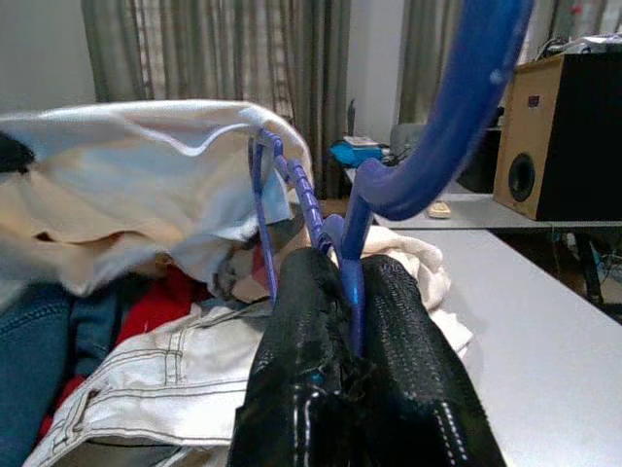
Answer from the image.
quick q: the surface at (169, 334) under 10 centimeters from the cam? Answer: No.
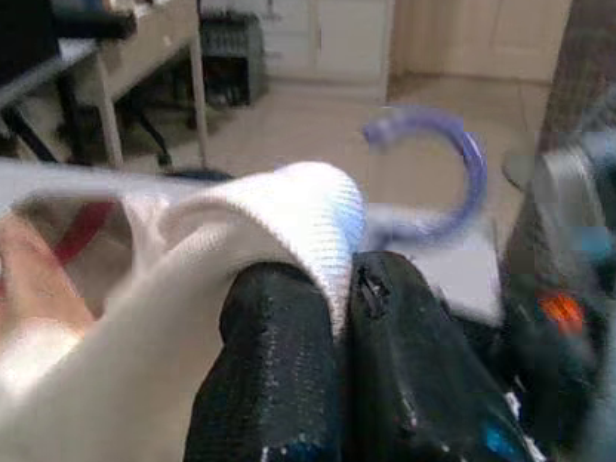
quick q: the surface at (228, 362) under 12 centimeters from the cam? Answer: Yes.
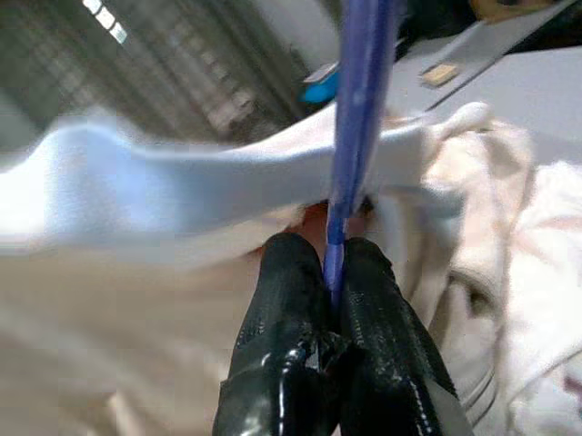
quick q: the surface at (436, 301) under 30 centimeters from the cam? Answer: Yes.
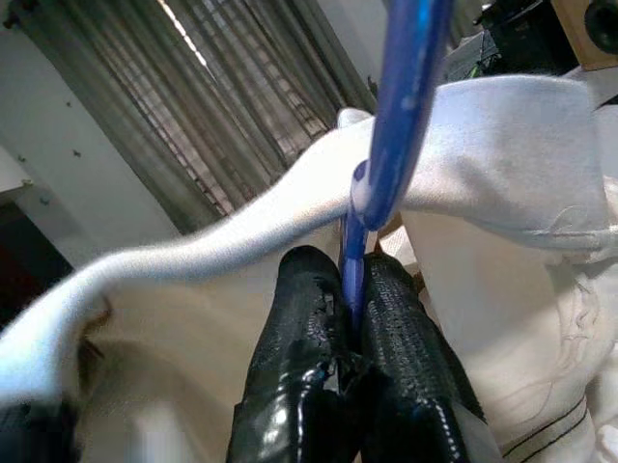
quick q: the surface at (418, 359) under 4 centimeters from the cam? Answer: No.
